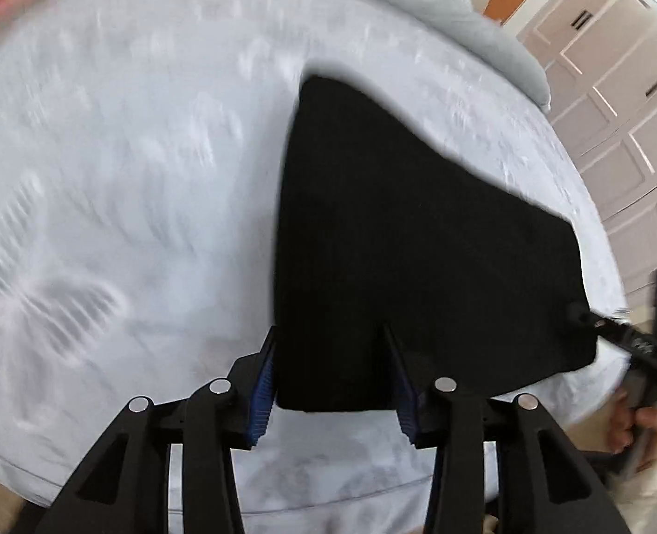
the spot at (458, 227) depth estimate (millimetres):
211
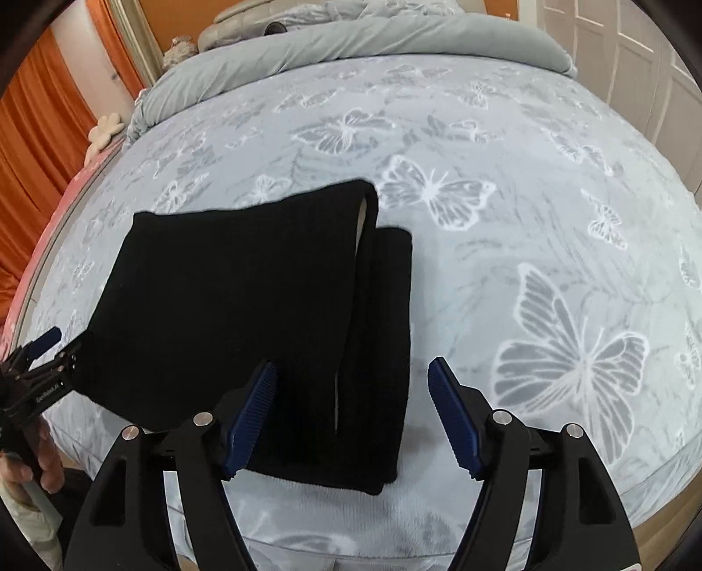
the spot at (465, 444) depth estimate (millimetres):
71
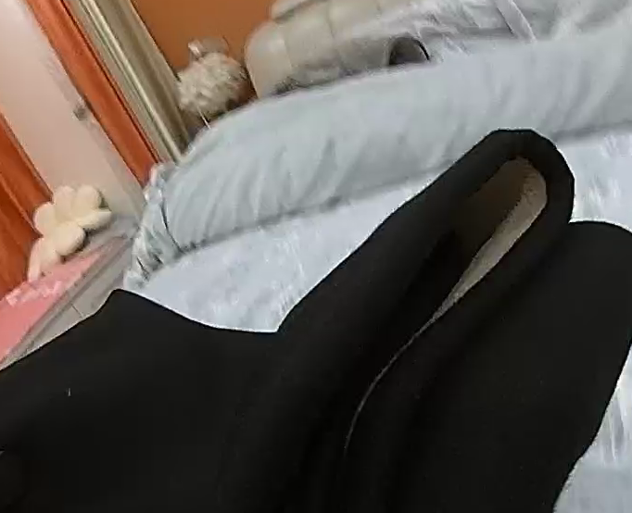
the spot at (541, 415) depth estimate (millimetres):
81
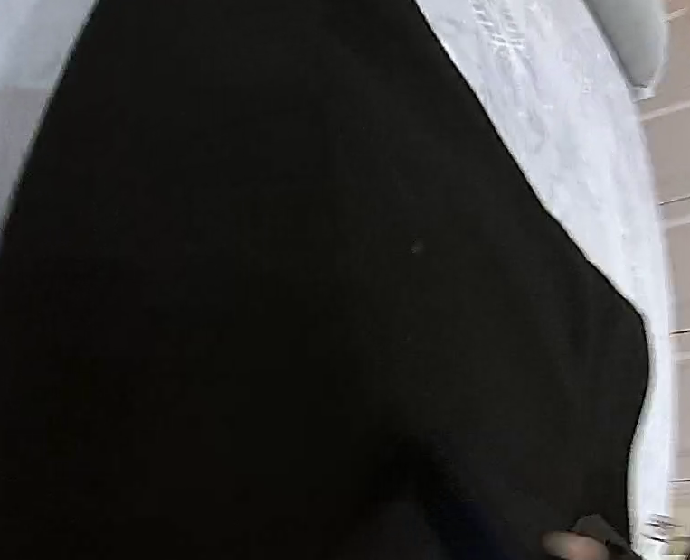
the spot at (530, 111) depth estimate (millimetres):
384
